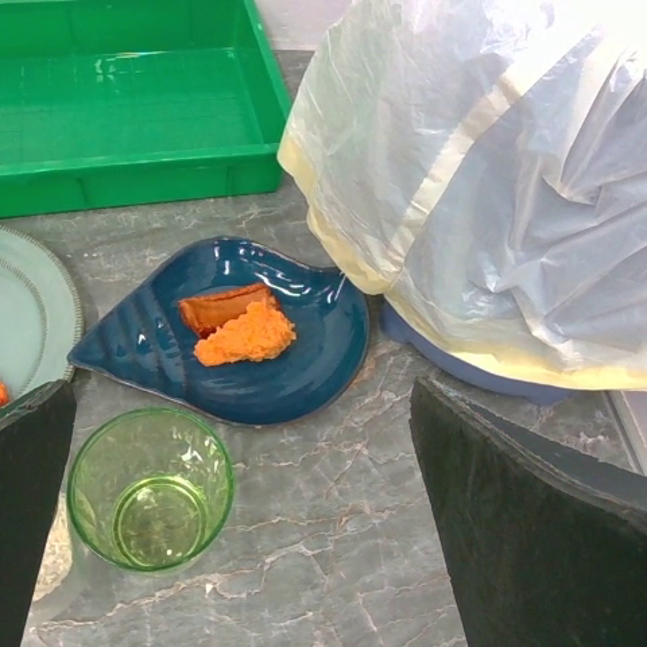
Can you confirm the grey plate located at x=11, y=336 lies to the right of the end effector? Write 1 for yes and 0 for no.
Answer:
0
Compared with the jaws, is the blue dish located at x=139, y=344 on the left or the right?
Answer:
Left
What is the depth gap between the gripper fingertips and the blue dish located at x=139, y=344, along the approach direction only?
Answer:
Approximately 17.3 centimetres
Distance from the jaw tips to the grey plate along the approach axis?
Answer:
Approximately 18.1 centimetres
